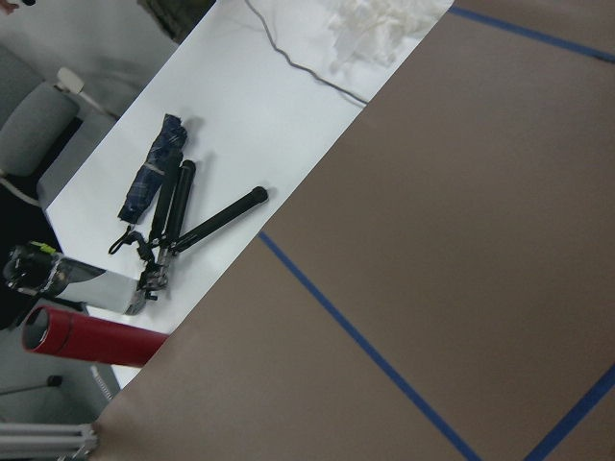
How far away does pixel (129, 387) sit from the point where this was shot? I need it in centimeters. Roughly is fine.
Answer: The distance from the camera to pixel (129, 387) is 63 cm.
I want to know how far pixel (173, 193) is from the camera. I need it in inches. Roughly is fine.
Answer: Pixel (173, 193) sits 34 in from the camera.
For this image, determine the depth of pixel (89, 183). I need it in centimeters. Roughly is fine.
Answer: Pixel (89, 183) lies at roughly 108 cm from the camera.
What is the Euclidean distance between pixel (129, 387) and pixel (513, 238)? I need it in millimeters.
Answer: A straight line from pixel (129, 387) to pixel (513, 238) would be 536 mm long.
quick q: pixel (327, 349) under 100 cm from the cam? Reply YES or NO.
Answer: YES.
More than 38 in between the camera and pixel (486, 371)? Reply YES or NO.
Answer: NO.
